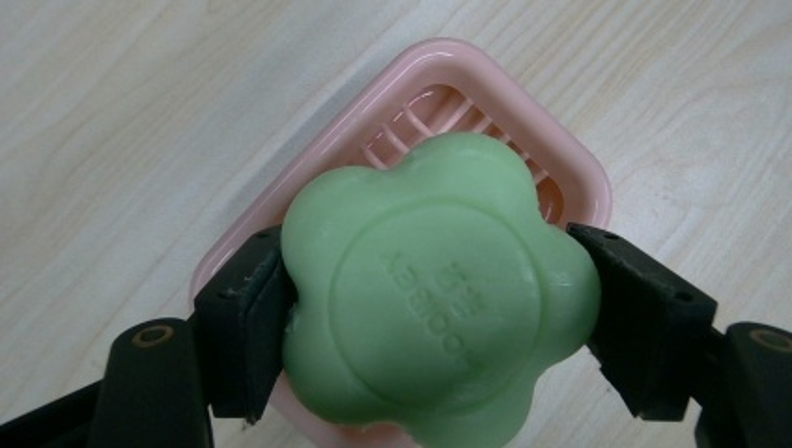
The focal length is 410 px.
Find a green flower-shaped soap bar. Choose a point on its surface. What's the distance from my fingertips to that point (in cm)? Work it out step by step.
Where the fingertips would meet: pixel (430, 251), depth: about 11.4 cm
Green flower-shaped soap bar: pixel (449, 286), depth: about 7.0 cm
Forward = object depth - fingertip depth = 7.0 - 11.4 = -4.4 cm
Right of the fingertips: about 0.0 cm
Down from the fingertips: about 0.3 cm
Total distance = sqrt(forward^2 + right^2 + down^2) = sqrt((-4.4)^2 + 0.0^2 + 0.3^2) = 4.4 cm
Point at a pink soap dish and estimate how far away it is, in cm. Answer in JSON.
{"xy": [443, 90], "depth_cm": 13.9}
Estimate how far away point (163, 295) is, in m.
0.149
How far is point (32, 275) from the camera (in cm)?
14.8
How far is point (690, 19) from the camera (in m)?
0.162
